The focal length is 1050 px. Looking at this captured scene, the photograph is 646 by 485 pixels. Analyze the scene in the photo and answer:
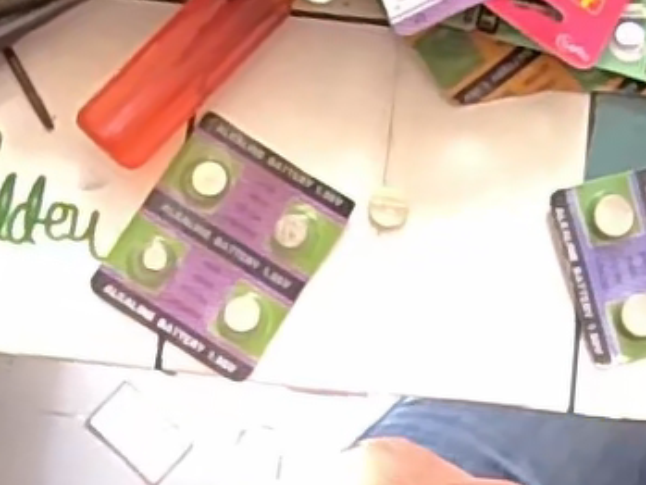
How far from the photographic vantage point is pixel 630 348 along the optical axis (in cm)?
28.0

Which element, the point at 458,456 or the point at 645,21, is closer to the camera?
the point at 645,21

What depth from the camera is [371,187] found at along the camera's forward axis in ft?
0.954

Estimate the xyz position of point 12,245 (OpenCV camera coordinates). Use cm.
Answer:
(-8.4, 0.1, 29.2)

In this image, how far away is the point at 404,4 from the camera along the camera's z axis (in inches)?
10.39

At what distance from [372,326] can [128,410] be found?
0.755m

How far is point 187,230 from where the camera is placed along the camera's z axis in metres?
0.290

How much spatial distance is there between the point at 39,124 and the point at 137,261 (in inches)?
1.89

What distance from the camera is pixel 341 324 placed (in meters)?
0.287

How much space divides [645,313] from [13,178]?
0.580ft

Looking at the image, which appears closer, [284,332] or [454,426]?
[284,332]

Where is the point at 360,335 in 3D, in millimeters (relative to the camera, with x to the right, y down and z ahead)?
(10, 26, 288)

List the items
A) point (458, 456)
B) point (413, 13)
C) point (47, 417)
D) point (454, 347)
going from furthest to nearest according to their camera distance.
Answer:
point (47, 417) > point (458, 456) > point (454, 347) > point (413, 13)

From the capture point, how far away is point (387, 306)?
0.289 m

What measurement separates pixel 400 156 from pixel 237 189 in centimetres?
4.6

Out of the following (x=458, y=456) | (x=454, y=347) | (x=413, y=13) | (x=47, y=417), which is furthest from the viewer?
(x=47, y=417)

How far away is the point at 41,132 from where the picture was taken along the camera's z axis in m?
0.296

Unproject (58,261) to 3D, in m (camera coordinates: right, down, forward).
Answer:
(-0.071, 0.005, 0.290)

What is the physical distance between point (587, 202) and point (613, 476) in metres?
0.247

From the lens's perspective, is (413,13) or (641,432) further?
(641,432)

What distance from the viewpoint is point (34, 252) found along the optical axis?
0.291 meters

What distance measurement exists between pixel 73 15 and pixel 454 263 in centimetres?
12.8

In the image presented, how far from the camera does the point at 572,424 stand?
1.588 feet
